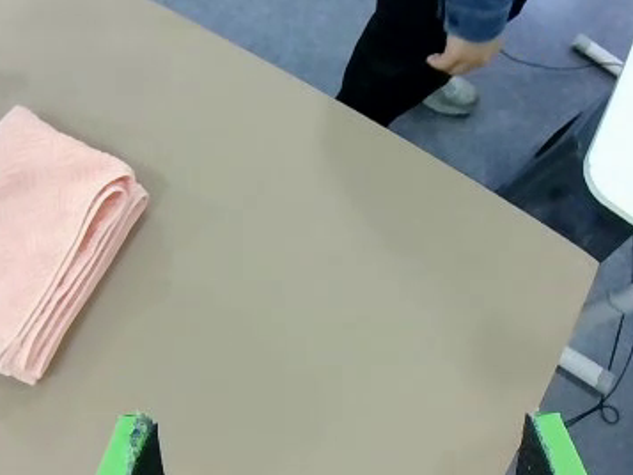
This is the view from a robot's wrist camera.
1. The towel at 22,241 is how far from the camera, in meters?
It's about 0.622m away.
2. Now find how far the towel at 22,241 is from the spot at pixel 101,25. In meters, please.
Around 0.321m, point to point.
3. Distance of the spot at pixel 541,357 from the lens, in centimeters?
Its depth is about 69.8cm.
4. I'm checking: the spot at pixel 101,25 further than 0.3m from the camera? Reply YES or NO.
YES
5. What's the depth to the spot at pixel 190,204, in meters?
I'd estimate 0.711m.
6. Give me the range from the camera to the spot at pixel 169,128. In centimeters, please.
Around 73.8cm.
